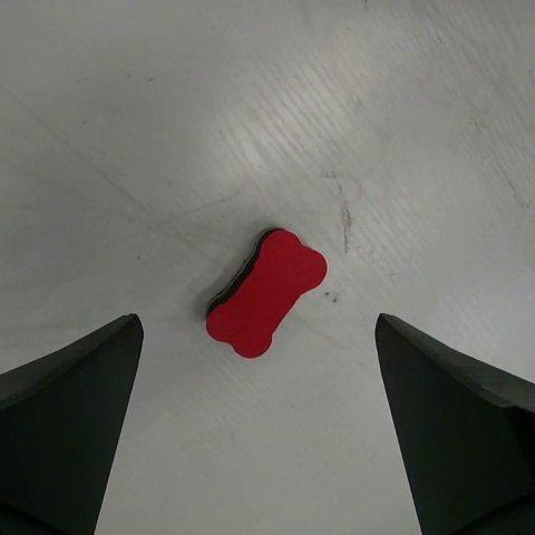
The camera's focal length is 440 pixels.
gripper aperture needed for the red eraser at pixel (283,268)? 35 mm
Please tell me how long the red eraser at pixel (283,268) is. 68 mm
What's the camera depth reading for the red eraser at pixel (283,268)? 236 mm
